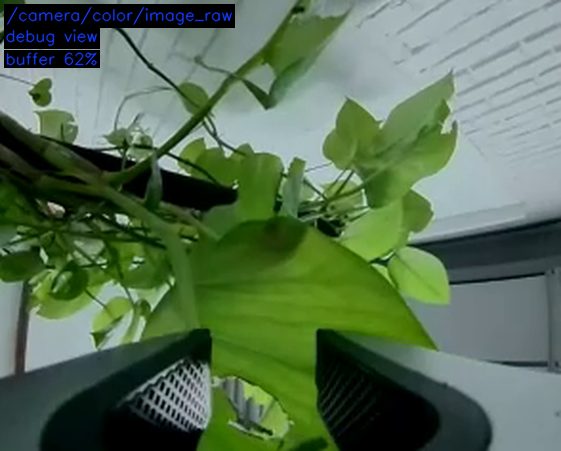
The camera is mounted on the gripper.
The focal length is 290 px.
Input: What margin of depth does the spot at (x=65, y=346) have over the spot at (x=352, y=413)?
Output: 2.778 metres.
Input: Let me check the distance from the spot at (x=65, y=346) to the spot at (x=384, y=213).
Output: 3.938 metres.
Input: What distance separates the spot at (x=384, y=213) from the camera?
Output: 0.419 metres.
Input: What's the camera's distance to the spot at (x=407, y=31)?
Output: 0.433 metres.
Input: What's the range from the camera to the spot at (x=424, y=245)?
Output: 2.407 metres.
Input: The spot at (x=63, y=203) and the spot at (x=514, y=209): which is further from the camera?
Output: The spot at (x=514, y=209).
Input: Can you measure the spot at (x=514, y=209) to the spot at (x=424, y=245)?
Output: 1.139 metres.
